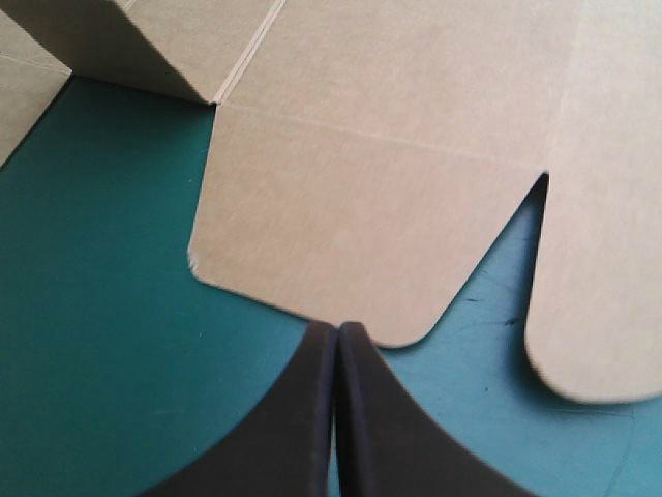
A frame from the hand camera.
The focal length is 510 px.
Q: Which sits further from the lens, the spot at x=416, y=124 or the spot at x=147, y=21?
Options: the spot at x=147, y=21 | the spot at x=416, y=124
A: the spot at x=147, y=21
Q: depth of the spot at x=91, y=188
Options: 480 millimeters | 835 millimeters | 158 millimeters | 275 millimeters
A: 275 millimeters
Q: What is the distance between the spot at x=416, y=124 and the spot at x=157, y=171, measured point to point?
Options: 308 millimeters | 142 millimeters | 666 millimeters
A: 142 millimeters
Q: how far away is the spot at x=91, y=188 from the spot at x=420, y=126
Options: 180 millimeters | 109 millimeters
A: 180 millimeters
